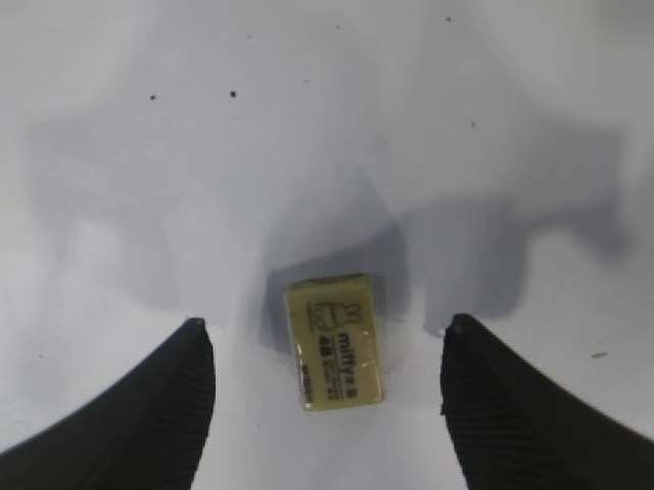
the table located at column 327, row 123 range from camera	13 centimeters
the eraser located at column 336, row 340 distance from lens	12 centimeters
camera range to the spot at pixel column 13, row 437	15 centimeters
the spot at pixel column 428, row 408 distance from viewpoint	14 centimeters
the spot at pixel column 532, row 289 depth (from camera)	13 centimeters
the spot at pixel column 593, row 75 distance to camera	12 centimeters
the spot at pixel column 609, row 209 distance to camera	13 centimeters
